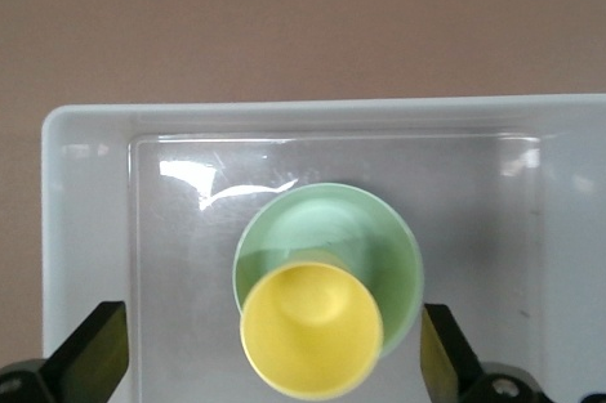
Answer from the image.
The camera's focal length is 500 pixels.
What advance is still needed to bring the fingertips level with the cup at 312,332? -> ~16.1 cm
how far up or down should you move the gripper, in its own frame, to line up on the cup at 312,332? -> Down: 7.6 cm
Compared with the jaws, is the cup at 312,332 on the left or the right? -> Right
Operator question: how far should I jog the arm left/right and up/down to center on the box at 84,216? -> Left: 12.3 cm and up: 0.7 cm
